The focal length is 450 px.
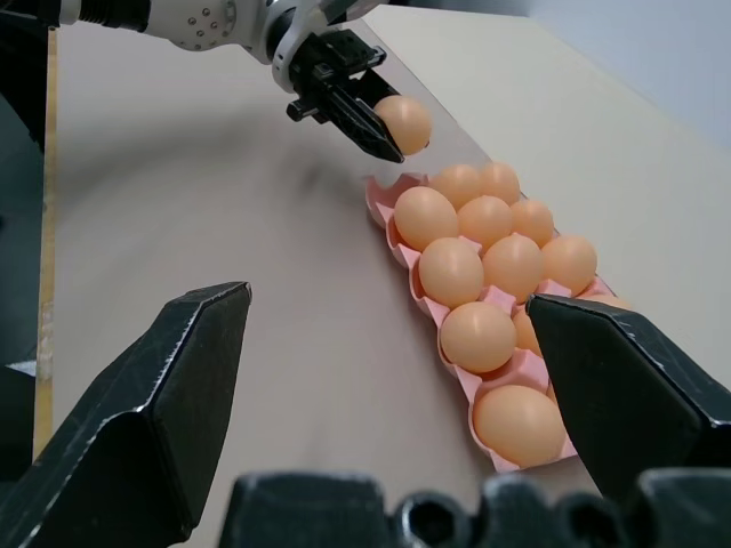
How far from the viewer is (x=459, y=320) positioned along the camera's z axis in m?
0.24

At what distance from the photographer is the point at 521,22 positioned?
0.87 metres

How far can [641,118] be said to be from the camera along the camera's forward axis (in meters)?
0.63

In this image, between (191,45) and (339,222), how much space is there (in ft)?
0.56

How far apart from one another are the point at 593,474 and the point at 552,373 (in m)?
0.02

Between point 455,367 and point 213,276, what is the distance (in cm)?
15.9

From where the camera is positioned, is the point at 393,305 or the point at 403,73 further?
the point at 403,73

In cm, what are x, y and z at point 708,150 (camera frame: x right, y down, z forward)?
(45.9, -16.1, 58.8)

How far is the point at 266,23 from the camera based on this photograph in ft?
1.09

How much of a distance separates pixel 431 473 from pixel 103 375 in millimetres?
200

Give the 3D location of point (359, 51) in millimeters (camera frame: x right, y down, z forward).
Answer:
(0, -159, 323)

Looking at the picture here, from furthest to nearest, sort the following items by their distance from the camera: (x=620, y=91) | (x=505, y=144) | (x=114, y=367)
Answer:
(x=620, y=91), (x=505, y=144), (x=114, y=367)

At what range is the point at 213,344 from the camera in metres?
0.08

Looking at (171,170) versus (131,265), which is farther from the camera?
(171,170)

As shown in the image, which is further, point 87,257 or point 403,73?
point 403,73

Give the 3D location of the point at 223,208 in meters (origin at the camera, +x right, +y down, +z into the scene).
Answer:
(-0.101, -0.048, 0.335)

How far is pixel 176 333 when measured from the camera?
69 mm

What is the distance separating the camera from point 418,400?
257mm

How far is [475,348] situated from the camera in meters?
0.24

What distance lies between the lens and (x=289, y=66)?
1.053ft

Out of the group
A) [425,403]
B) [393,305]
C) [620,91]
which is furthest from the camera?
[620,91]

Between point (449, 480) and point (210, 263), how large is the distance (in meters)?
0.19
